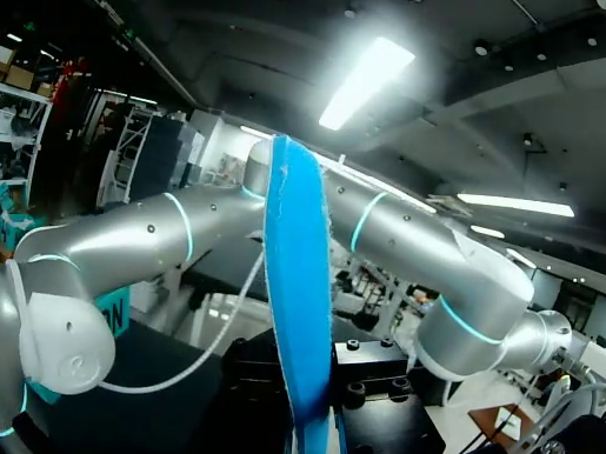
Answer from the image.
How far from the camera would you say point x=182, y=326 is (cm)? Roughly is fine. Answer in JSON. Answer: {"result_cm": 140}
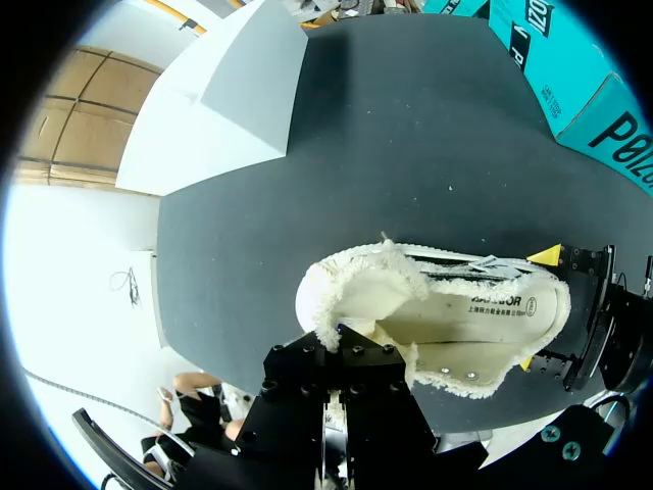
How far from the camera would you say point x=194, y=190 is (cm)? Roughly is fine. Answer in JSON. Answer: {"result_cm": 33}
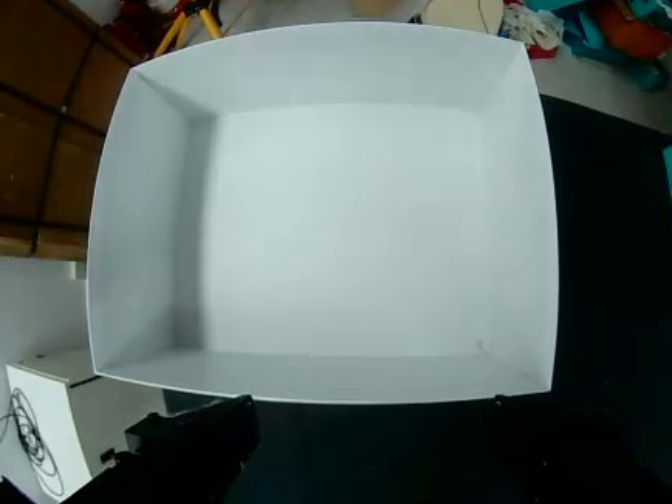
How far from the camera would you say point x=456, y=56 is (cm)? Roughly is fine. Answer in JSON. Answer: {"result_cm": 25}
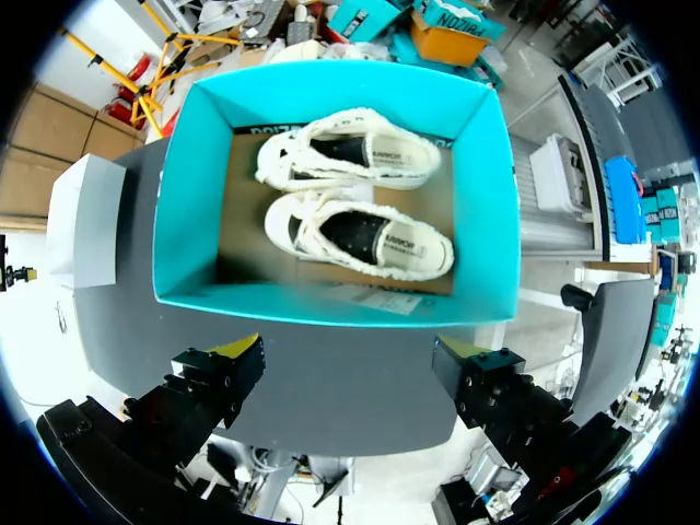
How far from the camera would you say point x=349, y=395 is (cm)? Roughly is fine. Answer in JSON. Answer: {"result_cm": 35}
